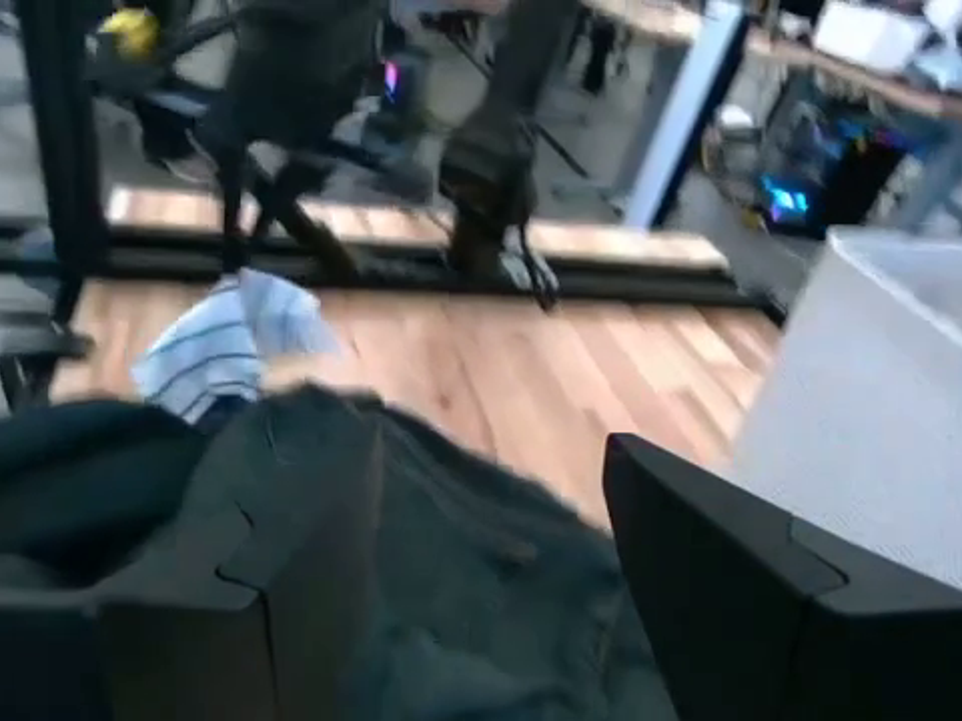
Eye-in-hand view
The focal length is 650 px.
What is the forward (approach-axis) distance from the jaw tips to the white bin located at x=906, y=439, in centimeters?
around 19.2 cm

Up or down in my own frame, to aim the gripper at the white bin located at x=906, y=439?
down

